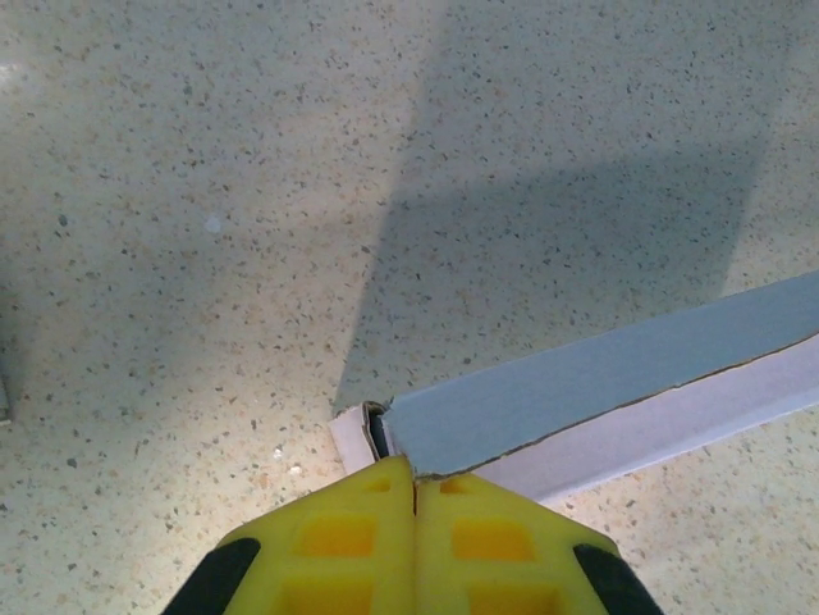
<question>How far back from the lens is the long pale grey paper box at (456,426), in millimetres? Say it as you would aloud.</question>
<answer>Ninety-nine millimetres.</answer>
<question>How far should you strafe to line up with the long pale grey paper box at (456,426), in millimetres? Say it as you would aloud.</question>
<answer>Right eight millimetres.</answer>
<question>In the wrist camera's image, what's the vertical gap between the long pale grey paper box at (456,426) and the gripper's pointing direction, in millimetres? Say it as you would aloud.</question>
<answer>Up seven millimetres.</answer>
